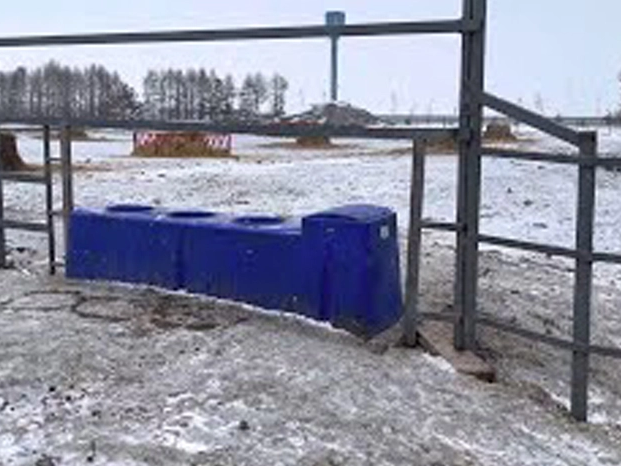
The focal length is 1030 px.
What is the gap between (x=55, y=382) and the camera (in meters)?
5.02

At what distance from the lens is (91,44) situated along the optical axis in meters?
7.27

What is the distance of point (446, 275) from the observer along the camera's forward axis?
28.3ft

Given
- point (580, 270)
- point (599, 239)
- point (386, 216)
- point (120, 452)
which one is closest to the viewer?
point (120, 452)

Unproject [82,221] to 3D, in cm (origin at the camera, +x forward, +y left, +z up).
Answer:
(718, 160, 8)

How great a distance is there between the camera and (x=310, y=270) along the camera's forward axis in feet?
20.2

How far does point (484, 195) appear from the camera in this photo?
704 inches

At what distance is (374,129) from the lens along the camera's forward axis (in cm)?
604

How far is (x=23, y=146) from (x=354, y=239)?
36126 millimetres

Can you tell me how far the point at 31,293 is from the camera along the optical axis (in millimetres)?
6912

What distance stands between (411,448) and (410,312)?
1.55 metres

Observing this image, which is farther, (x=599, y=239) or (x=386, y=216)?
(x=599, y=239)

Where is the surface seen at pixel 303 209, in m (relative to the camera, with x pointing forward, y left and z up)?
(14.75, 0.10, 0.34)

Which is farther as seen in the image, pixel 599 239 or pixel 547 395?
pixel 599 239

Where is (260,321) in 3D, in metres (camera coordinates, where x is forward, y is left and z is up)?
(6.20, 0.30, -0.53)

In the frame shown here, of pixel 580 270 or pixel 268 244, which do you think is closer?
pixel 580 270

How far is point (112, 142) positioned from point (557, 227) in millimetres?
42106

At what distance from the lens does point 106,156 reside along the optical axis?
34218 millimetres

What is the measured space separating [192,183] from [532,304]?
10.7m

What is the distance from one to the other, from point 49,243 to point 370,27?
116 inches

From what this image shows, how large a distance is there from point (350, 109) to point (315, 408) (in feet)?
8.48

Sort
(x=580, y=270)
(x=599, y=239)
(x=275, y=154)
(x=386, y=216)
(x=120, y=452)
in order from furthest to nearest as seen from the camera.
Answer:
(x=275, y=154)
(x=599, y=239)
(x=386, y=216)
(x=580, y=270)
(x=120, y=452)

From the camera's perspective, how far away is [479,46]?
19.1 ft
